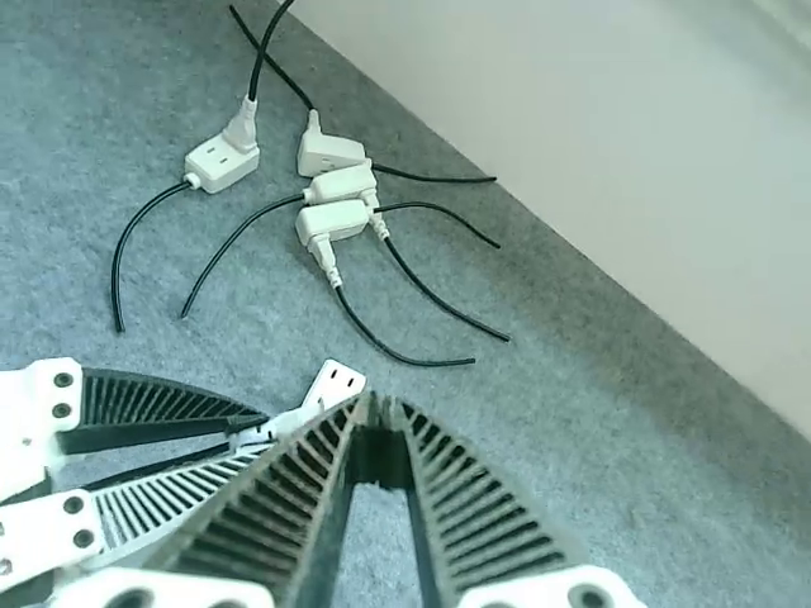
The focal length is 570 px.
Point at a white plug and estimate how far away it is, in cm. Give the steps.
Position in the image: (322, 152)
Edges: (307, 176), (335, 137)
Apparent size = sqrt((335 - 307)**2 + (176 - 137)**2) = 48 px
Physical size ~ 3.7 cm
Distance = focal length * physical size / apparent size = 570 * 3.7 / 48 = 43.9 cm
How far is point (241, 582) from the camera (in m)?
0.07
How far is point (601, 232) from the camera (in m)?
0.51
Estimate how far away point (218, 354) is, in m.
0.36
